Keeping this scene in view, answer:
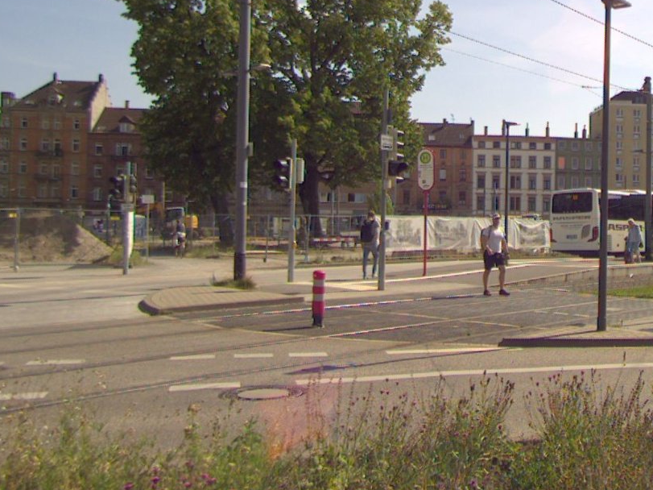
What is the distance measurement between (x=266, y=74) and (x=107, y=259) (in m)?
20.7

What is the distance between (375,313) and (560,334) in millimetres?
3878

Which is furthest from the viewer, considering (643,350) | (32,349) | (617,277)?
(617,277)

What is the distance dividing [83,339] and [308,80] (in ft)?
134

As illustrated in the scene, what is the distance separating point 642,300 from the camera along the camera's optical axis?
1519cm

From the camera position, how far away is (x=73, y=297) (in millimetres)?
15865

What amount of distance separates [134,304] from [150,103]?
4146 cm

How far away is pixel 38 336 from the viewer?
10.9m

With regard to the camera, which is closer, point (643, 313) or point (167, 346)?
point (167, 346)

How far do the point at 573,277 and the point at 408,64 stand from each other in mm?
37387

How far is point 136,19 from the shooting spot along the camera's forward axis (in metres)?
49.5

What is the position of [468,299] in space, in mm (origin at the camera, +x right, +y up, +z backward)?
(2764, -1023, -15278)

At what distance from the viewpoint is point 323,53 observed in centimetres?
5259

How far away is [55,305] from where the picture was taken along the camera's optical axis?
14.6 meters

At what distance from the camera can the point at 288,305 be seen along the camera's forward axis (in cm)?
1439

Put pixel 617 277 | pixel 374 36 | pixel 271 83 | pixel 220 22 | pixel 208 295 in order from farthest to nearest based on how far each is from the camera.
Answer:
pixel 374 36 > pixel 271 83 > pixel 220 22 > pixel 617 277 > pixel 208 295

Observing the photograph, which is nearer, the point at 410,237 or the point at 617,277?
the point at 617,277

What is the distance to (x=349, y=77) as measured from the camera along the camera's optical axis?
49057mm

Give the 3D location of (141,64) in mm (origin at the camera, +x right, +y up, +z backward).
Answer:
(-11015, 10620, -50855)

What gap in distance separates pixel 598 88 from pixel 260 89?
39.0 metres

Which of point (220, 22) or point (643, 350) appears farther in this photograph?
point (220, 22)

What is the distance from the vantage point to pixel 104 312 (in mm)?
13786

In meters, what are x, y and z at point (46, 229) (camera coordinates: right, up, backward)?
(-12.35, 0.74, -38.89)
